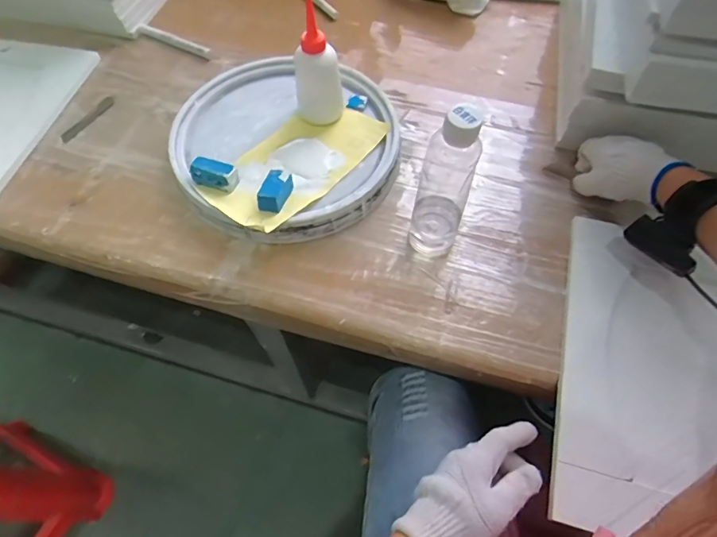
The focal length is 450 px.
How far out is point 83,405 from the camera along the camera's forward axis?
118.5cm

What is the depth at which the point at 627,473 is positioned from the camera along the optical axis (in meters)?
0.406

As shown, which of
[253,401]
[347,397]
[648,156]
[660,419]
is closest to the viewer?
[660,419]

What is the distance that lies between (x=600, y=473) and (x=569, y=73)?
50.9 centimetres

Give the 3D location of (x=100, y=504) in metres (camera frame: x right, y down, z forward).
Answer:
(-0.612, 0.559, 1.067)

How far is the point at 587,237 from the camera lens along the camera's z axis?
526mm

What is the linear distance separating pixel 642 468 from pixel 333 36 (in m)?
0.749

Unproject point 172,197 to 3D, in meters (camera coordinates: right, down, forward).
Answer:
(-0.234, -0.089, 0.565)

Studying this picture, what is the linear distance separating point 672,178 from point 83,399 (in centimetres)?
134.8

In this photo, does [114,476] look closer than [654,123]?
No

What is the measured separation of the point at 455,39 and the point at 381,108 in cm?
26.3

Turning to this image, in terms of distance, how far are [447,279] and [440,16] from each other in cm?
51.3

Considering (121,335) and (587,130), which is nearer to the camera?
(587,130)

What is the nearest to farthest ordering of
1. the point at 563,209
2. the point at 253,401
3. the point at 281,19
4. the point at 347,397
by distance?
the point at 563,209
the point at 281,19
the point at 347,397
the point at 253,401

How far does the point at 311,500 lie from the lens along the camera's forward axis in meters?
1.067

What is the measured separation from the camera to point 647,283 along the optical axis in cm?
49.4

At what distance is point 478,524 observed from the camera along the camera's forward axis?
371mm

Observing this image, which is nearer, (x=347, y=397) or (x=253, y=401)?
(x=347, y=397)

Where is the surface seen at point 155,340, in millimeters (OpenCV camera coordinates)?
(-469, 166, 1038)

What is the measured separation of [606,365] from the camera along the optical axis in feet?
1.537

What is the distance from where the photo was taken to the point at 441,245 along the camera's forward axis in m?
0.533

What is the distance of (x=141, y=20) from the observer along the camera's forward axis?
0.722m

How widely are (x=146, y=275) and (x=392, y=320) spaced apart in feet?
0.957
